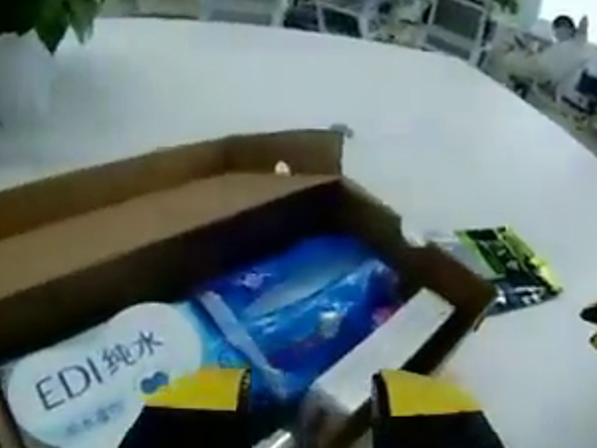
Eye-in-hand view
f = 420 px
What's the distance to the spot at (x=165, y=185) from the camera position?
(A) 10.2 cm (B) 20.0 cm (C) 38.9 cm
(C)

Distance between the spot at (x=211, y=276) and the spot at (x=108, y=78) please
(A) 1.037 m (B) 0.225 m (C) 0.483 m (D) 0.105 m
(C)

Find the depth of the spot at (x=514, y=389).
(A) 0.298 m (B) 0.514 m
(A)

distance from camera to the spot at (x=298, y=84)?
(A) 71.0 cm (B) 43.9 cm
(A)

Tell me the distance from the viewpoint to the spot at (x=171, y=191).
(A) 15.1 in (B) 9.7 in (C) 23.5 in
(A)

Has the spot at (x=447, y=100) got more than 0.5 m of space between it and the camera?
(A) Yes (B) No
(A)

